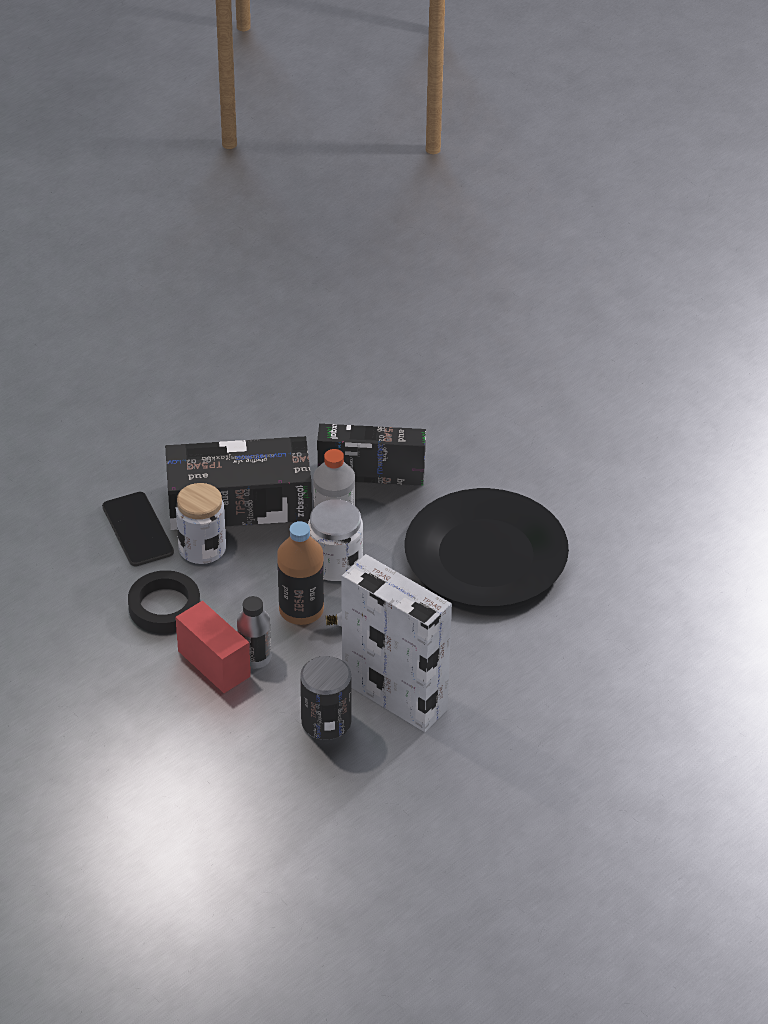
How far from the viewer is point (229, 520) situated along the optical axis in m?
4.057

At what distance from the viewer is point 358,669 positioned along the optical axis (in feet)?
12.423

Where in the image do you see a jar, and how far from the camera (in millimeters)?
(200, 523), 3936 millimeters

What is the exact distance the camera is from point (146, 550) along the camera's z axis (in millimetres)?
4016

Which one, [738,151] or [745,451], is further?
[738,151]

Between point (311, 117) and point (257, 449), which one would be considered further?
point (311, 117)

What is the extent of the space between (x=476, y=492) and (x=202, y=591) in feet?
1.562

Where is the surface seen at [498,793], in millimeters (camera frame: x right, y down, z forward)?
(165, 406, 3690)

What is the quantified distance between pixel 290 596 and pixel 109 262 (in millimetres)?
927

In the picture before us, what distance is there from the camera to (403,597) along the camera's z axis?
3.641 m

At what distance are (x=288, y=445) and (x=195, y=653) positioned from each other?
1.375 ft

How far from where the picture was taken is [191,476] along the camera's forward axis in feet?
13.186

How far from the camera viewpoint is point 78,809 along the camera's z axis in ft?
12.018

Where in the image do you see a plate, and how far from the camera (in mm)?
(486, 547), 4032 mm

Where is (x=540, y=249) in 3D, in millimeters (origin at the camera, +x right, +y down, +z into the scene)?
(279, -468, 4560)

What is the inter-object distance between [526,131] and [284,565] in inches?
51.97

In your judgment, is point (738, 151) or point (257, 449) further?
point (738, 151)

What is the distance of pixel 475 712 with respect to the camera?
379.8cm

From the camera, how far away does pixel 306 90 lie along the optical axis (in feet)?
16.045
